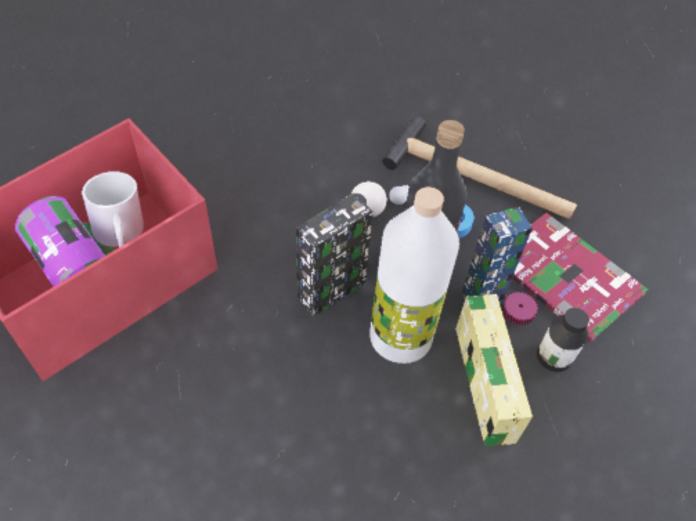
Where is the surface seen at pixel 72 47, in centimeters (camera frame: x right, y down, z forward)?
(-54.0, -41.9, 139.6)

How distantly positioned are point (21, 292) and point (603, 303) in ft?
2.810

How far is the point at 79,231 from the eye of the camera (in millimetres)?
968

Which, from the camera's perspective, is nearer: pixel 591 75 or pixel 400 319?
pixel 400 319

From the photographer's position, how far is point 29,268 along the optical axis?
1.102 m

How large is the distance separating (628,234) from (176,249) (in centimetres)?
69.0

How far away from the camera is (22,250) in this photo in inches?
42.65

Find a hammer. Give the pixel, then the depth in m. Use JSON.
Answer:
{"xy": [473, 172], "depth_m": 1.222}

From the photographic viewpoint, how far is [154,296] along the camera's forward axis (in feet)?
3.451

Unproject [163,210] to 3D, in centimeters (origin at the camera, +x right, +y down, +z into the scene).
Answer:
(-29.8, -8.1, 117.2)

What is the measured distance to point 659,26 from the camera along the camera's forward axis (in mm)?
1473

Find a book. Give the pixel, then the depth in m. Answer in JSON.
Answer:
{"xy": [574, 277], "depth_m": 1.128}

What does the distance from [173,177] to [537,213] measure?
1.883 feet

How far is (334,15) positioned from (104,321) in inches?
31.50

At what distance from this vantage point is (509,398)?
92.9cm

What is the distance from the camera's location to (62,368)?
1.015 meters

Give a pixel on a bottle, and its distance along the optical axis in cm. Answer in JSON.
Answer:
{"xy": [563, 340], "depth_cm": 98.9}

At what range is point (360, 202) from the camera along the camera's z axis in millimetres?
977

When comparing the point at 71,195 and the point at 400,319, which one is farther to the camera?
the point at 71,195

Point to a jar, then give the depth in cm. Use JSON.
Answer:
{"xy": [57, 238], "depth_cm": 94.7}

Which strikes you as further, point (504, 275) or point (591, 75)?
point (591, 75)
